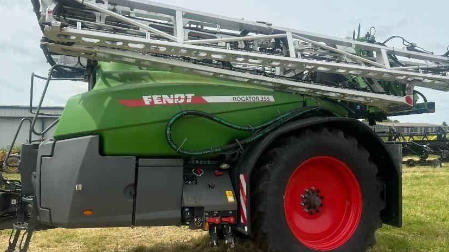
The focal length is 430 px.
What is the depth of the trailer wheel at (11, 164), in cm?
526.6
